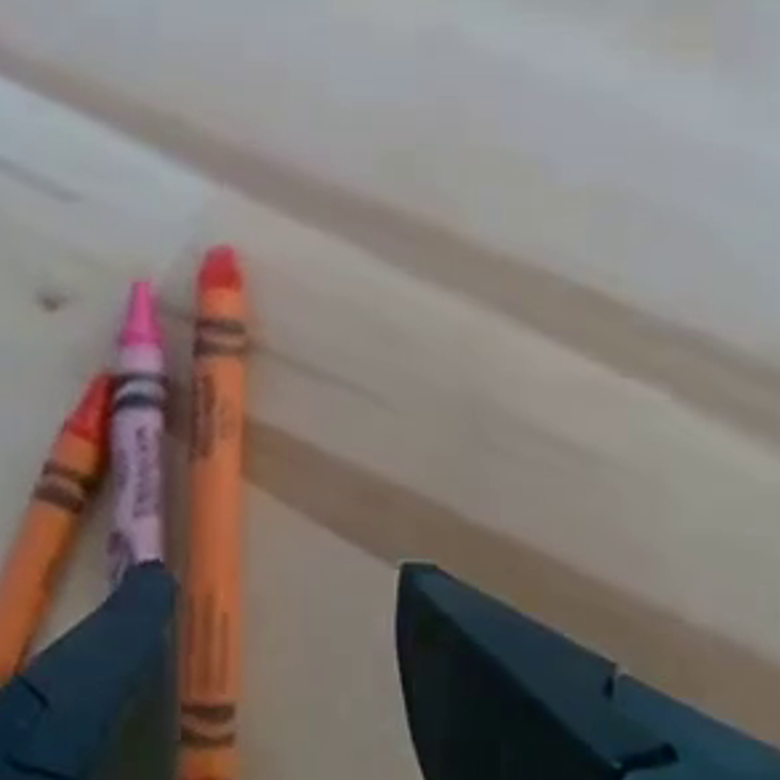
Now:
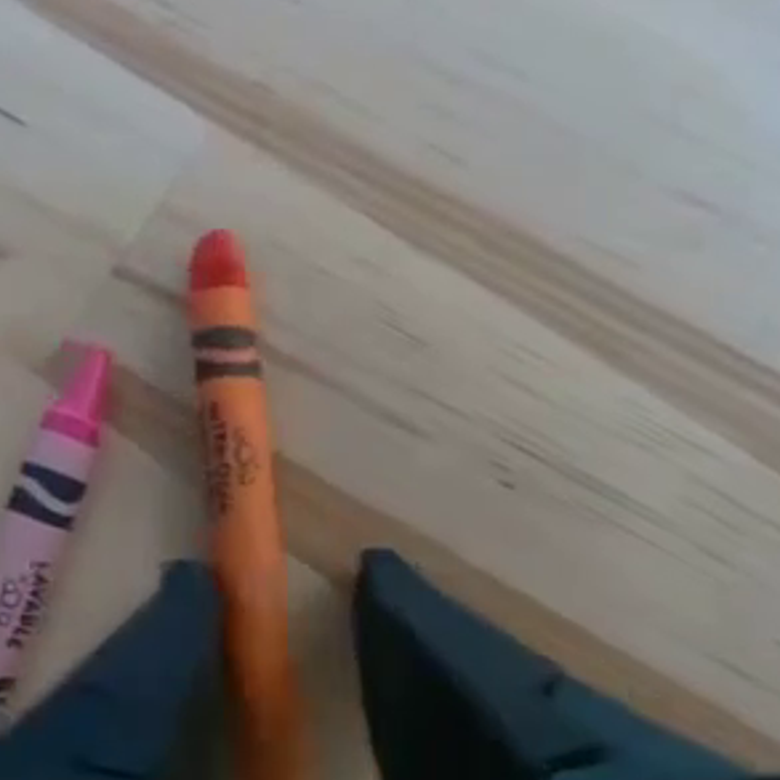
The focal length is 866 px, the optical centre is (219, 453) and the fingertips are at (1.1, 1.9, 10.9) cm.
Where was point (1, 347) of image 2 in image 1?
[66, 371]
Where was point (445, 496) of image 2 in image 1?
[426, 458]
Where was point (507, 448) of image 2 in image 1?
[477, 416]
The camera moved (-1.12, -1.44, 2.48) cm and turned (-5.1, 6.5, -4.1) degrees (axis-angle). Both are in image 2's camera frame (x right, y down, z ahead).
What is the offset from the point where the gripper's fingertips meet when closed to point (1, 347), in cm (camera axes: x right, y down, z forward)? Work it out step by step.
Match in image 1: (66, 371)
Lens distortion: small
With the camera's turn undone = (66, 371) rotated by (5.1, -6.5, 4.1) degrees = (-31, 274)
Shift in y = 274 - 347 = -73 px
Pixels from centre = 274 - 453 = -179 px
Depth = (focal length · move down - pixels from centre · move ahead) / shift = (866 · (-1.44) - (-179) · 2.48) / (-73) = (-1247.04 - (-443.92)) / (-73) = -803.12 / (-73) = 11.0 cm
Right of the camera = (x - centre x) · depth / focal length = (1 - 219) · 11.0 / 866 = -2.8 cm
Down from the camera = (y - centre y) · depth / focal length = (347 - 453) · 11.0 / 866 = -1.3 cm
From the fingertips = (right, down, depth) - fingertips = (-2.8, -1.3, 11.0) - (1.1, 1.9, 10.9) = (-3.9, -3.2, 0.1) cm
If I closed now, would that point be between the fingertips? no
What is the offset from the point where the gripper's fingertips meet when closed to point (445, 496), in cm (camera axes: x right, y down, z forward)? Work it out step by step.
Match in image 1: (426, 458)
Lens distortion: small
With the camera's turn undone = (426, 458) rotated by (5.1, -6.5, 4.1) degrees = (327, 392)
Shift in x = 327 - 445 = -118 px
Pixels from centre = 327 - 219 = 108 px
Depth = (focal length · move right - pixels from centre · move ahead) / shift = (866 · (-1.12) - 108 · 2.48) / (-118) = (-969.92 - 267.84) / (-118) = -1237.76 / (-118) = 10.5 cm
Right of the camera = (x - centre x) · depth / focal length = (445 - 219) · 10.5 / 866 = 2.7 cm
Down from the camera = (y - centre y) · depth / focal length = (496 - 453) · 10.5 / 866 = 0.5 cm
From the fingertips = (right, down, depth) - fingertips = (2.7, 0.5, 10.5) - (1.1, 1.9, 10.9) = (1.6, -1.4, -0.4) cm
If I closed now, would that point be between the fingertips? maybe
